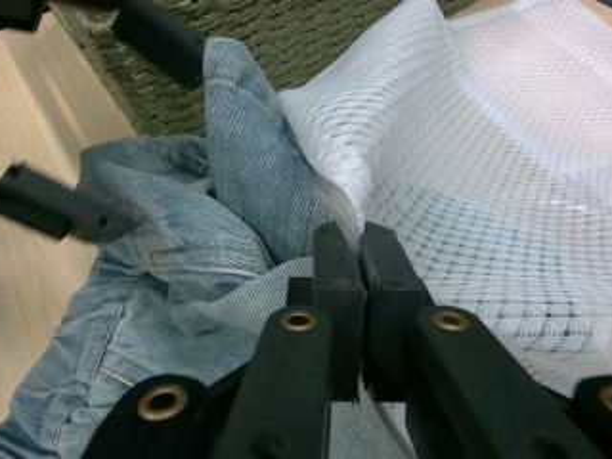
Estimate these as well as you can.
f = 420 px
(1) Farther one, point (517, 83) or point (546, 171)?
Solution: Point (517, 83).
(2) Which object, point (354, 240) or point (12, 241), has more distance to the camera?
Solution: Point (12, 241).
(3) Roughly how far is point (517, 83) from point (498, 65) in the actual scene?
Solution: 0.023 m.
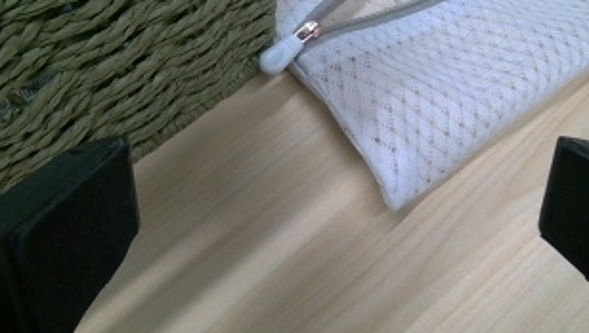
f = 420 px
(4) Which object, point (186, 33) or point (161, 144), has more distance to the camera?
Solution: Point (161, 144).
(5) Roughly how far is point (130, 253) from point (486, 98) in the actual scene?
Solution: 0.152 m.
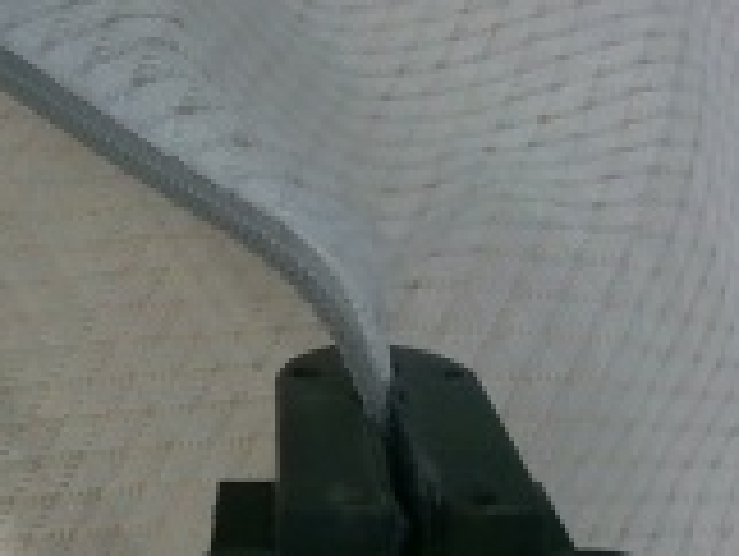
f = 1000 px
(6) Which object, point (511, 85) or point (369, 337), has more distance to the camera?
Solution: Point (511, 85).
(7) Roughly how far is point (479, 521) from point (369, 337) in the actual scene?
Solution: 0.034 m.
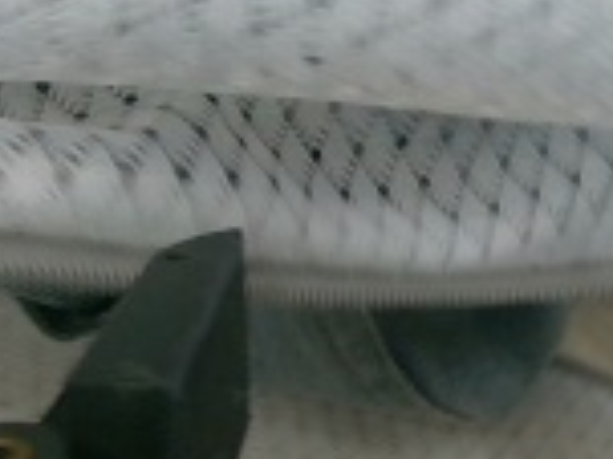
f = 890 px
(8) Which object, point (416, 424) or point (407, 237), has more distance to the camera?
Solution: Point (416, 424).
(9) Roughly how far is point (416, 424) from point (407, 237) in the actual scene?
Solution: 0.062 m.
